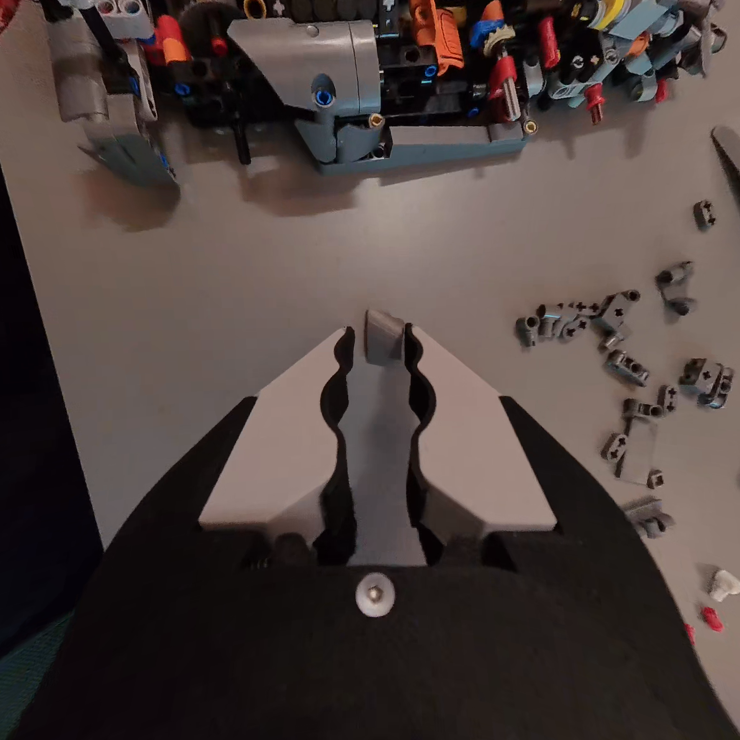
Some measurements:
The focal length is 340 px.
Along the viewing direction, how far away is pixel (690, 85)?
172 millimetres

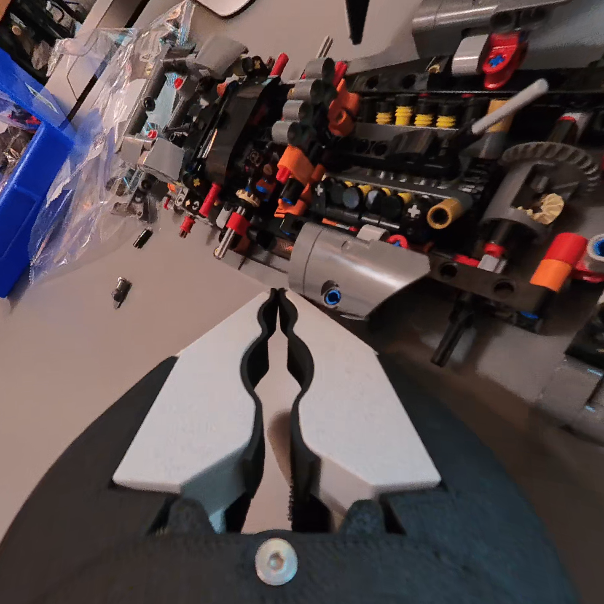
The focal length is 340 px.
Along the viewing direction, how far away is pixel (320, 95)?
129 millimetres

